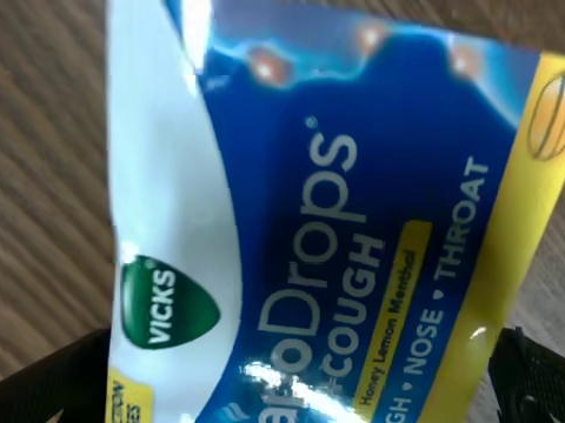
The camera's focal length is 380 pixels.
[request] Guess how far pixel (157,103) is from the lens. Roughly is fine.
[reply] 6 centimeters.
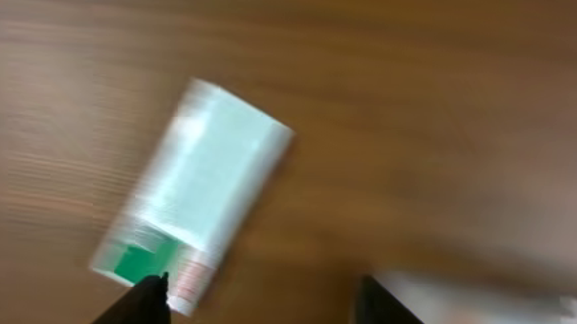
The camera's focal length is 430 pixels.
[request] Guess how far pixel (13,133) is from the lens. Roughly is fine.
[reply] 25 centimeters.
